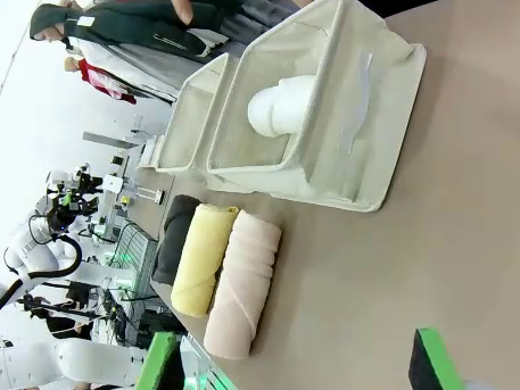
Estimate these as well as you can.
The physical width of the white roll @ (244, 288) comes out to 7 centimetres.
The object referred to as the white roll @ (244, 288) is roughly 21 centimetres long.
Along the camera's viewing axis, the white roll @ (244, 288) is 58 centimetres out.
